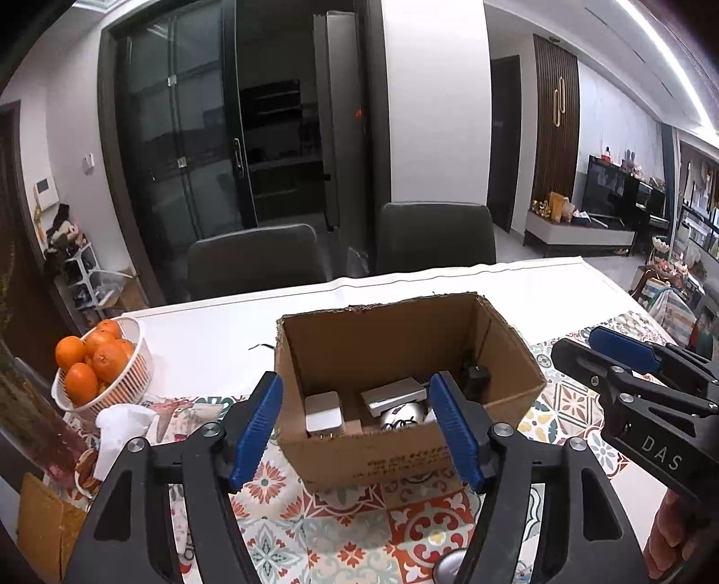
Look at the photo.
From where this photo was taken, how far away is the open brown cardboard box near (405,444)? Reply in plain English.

The distance from the camera to the open brown cardboard box near (405,444) is 197 millimeters.

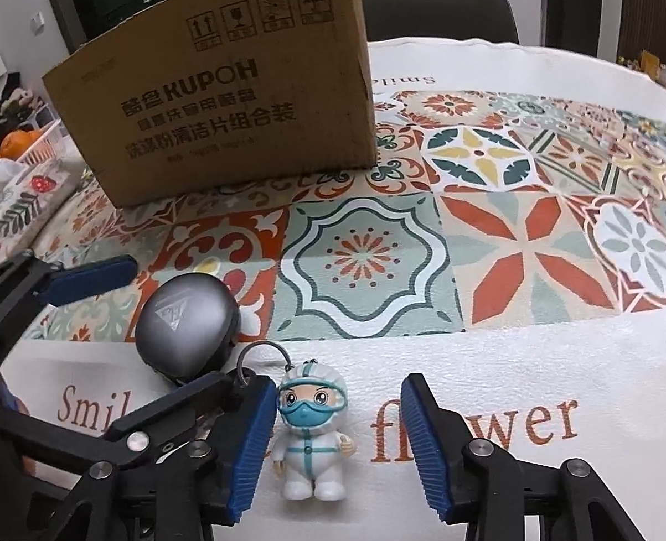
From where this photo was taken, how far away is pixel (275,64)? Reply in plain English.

The distance from the camera to pixel (275,64) is 170 millimeters.

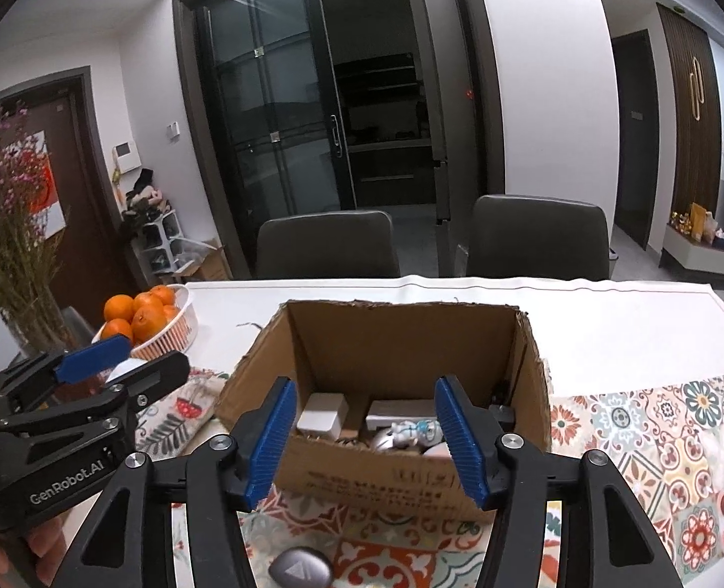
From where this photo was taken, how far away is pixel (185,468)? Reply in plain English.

The distance from the camera to pixel (185,468) is 66 millimeters.

